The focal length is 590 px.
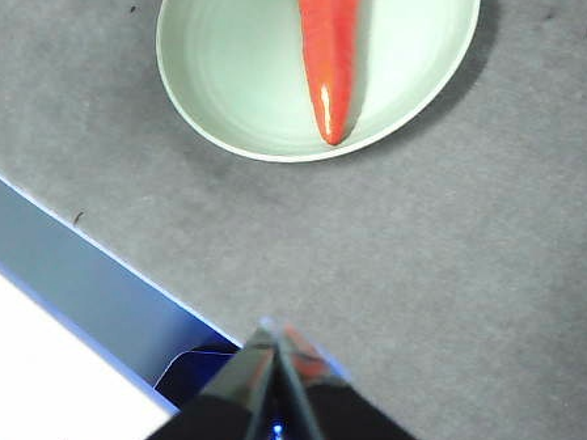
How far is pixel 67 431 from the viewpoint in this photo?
0.346 meters

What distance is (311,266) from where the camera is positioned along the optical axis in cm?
33.9

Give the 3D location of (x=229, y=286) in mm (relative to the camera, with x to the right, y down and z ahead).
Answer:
(-38, 39, 348)

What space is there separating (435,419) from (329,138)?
0.530 ft

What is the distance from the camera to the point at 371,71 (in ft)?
1.190

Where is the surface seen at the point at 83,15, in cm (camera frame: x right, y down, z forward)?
(-15.6, -15.2, 43.8)

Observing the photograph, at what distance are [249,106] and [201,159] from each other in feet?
0.151

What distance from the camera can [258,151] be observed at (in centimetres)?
35.6

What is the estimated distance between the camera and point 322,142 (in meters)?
0.352

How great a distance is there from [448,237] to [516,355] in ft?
0.226

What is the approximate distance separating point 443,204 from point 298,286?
0.306 feet

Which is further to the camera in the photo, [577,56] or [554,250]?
[577,56]

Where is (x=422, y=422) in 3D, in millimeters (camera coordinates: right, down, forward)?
(65, 103, 300)

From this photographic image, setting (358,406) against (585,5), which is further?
(585,5)

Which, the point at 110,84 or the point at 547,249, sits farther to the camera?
the point at 110,84

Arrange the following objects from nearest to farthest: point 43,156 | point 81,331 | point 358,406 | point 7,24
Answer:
1. point 358,406
2. point 81,331
3. point 43,156
4. point 7,24

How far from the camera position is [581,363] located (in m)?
0.290

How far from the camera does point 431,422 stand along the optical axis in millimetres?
299

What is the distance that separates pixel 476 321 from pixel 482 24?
176mm

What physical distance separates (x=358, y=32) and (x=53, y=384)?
0.288 metres

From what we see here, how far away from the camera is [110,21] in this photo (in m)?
0.429

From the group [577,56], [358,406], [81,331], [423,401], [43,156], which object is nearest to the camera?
[358,406]

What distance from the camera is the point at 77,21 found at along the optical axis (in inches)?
17.22
